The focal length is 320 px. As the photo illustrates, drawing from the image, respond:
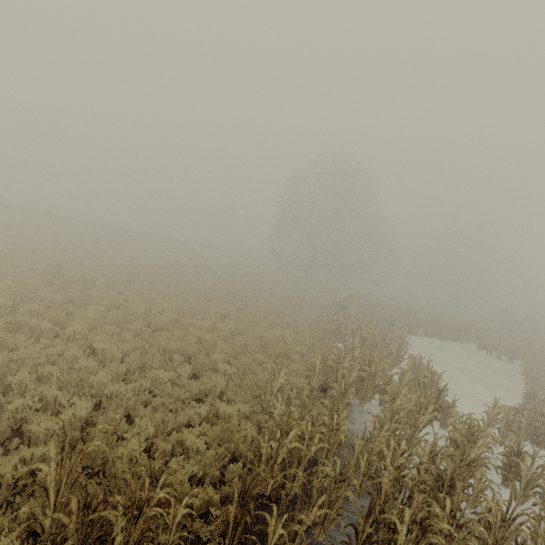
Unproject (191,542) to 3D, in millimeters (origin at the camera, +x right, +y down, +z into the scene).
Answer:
(-1308, 4394, 5108)

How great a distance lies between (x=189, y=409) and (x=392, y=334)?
606 inches

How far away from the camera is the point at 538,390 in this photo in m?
16.0

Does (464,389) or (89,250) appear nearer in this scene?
(464,389)

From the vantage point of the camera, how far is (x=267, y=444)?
19.7 ft

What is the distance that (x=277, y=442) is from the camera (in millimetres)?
6221

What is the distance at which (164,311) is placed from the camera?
48.9 feet

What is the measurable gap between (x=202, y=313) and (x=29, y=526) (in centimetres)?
1155

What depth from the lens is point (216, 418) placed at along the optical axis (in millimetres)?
8449

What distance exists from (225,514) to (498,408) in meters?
12.4

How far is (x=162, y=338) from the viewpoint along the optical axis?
11384mm

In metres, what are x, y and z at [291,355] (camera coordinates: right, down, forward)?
(0.83, 3.66, 13.79)

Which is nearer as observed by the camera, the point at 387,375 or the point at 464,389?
the point at 387,375

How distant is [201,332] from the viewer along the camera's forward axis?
13.7 m

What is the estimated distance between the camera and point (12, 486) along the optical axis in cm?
501

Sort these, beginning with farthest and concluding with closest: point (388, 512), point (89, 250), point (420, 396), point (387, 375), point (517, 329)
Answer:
point (517, 329), point (89, 250), point (387, 375), point (420, 396), point (388, 512)

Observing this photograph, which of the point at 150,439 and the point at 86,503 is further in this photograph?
the point at 150,439

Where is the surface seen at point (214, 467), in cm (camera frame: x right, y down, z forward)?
(-118, 398, 640)

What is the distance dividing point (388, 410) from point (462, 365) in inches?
746

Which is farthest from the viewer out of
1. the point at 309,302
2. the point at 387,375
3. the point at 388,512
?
the point at 309,302

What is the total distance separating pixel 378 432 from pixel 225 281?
20.6 meters

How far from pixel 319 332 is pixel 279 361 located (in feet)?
21.1

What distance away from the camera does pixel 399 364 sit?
667 inches
